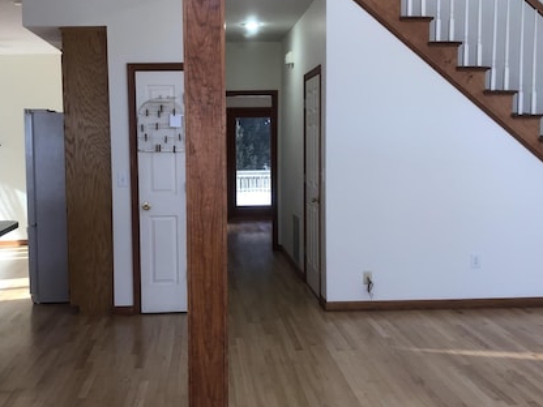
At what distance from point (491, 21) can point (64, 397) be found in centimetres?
495

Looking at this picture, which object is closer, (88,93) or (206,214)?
(206,214)

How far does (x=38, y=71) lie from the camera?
8930 millimetres

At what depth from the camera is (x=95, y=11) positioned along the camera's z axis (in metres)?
5.23

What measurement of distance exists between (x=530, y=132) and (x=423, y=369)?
7.78 ft

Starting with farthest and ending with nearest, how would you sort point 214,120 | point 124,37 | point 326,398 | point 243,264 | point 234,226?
point 234,226 > point 243,264 > point 124,37 > point 326,398 > point 214,120

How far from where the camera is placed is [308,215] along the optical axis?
21.2 ft

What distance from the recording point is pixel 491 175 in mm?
5485

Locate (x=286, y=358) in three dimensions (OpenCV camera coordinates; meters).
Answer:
(0.09, 1.00, 4.30)

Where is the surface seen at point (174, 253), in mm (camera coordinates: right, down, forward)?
(-802, 414, 5448)

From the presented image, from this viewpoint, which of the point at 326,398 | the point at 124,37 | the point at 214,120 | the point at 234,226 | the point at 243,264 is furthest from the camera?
the point at 234,226

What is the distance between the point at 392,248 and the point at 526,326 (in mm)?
1129

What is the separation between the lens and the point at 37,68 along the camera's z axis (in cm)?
893

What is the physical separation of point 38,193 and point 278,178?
3.55 m

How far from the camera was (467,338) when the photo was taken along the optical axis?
4731 mm

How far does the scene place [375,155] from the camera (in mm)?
5389

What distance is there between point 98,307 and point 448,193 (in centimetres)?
301

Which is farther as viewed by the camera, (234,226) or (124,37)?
(234,226)

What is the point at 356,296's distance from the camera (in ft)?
17.9

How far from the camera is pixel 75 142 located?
17.7 ft

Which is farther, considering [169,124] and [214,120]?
[169,124]

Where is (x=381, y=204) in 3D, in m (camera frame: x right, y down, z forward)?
(0.88, 0.01, 5.42)

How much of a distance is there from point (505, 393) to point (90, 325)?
303cm
